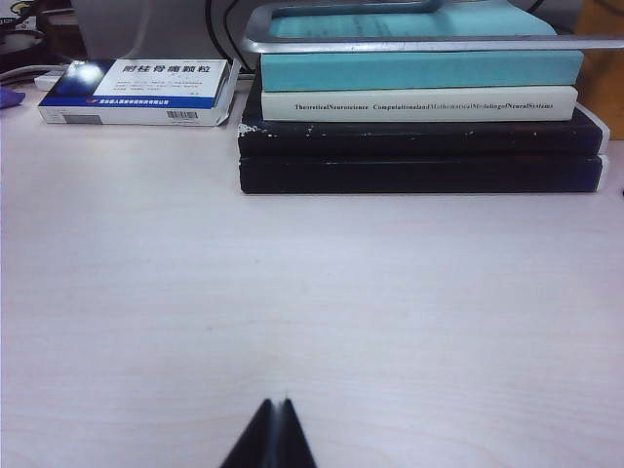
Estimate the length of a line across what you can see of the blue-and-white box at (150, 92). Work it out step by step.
Real size ~ 19.6 cm
Edge pixels: (50, 91), (233, 93)
Apparent size = sqrt((233 - 50)**2 + (93 - 91)**2) = 183 px
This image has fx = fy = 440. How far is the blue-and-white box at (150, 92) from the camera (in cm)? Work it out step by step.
Depth = focal length * real size / apparent size = 440 * 19.6 / 183 = 47.1 cm
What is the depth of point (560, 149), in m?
0.35
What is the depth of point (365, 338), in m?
0.25
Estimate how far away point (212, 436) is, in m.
0.21
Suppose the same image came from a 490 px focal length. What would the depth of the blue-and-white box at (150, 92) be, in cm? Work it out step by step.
Depth = focal length * real size / apparent size = 490 * 19.6 / 183 = 52.5 cm
